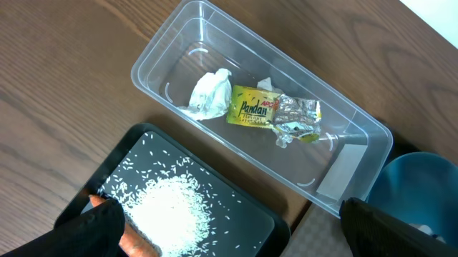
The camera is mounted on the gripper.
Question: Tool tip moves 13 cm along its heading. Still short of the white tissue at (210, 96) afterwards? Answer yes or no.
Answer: Yes

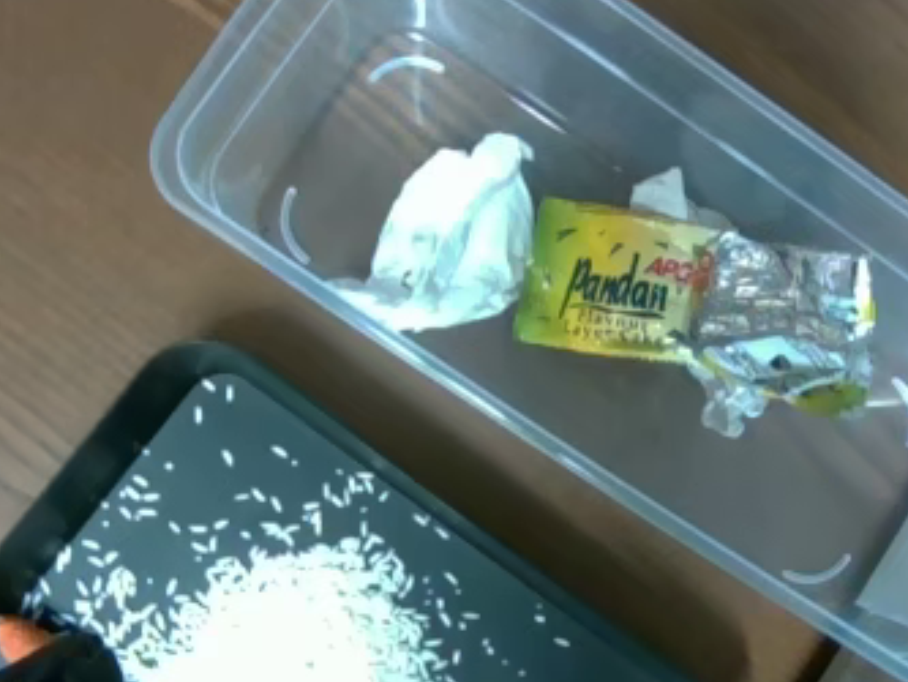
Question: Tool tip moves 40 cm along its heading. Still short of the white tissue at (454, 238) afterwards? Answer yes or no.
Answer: No

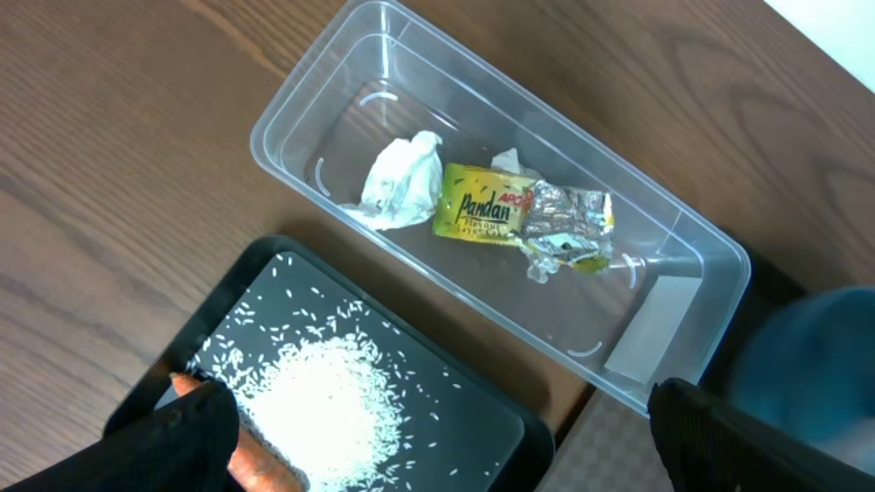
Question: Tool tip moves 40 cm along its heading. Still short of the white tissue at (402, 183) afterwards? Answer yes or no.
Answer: No

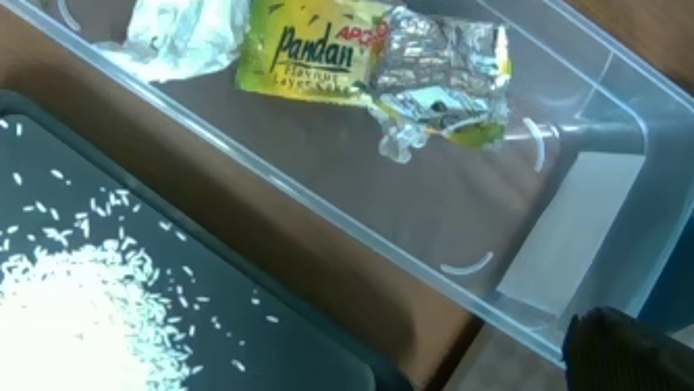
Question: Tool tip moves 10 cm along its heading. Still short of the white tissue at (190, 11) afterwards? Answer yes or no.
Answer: Yes

